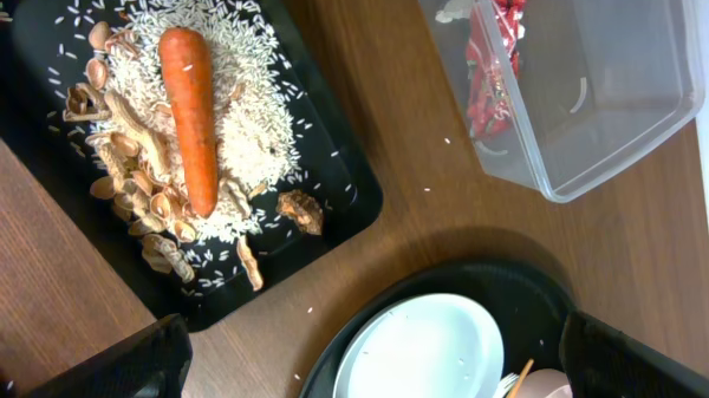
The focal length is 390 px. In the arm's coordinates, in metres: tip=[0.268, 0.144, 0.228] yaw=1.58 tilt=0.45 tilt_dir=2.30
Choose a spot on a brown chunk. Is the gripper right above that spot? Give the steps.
Brown chunk: pixel (298, 208)
Spot straight below the gripper: (278, 193)
Gap right in the image ≈ 0.014 m
Gap up in the image ≈ -0.010 m
Image right, in the arm's axes = (cos(yaw), sin(yaw)) = (cos(1.58), sin(1.58)) = (-0.009, 1.000)
Image up, in the arm's axes = (-sin(yaw), cos(yaw)) = (-1.000, -0.009)
Move = gap right × image right + gap up × image up = 0.014 × (-0.009, 1.000) + (-0.010) × (-1.000, -0.009) = (0.010, 0.014) m
Target = tip + move = (0.268, 0.144) + (0.010, 0.014) = (0.278, 0.158) m
Distance to move = √(0.010² + 0.014²) = 0.017 m
Lined up (within 0.02 m)? 0.017 < 0.02, so yes
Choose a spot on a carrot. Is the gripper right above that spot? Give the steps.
Carrot: pixel (182, 47)
Spot straight below the gripper: (278, 193)
Gap right in the image ≈ -0.061 m
Gap up in the image ≈ 0.103 m
Image right, in the arm's axes = (cos(yaw), sin(yaw)) = (cos(1.58), sin(1.58)) = (-0.009, 1.000)
Image up, in the arm's axes = (-sin(yaw), cos(yaw)) = (-1.000, -0.009)
Move = gap right × image right + gap up × image up = -0.061 × (-0.009, 1.000) + 0.103 × (-1.000, -0.009) = (-0.102, -0.062) m
Target = tip + move = (0.268, 0.144) + (-0.102, -0.062) = (0.166, 0.082) m
Distance to move = √((-0.102)² + (-0.062)²) = 0.119 m
Lined up (within 0.02 m)? 0.119 ≥ 0.02, so no
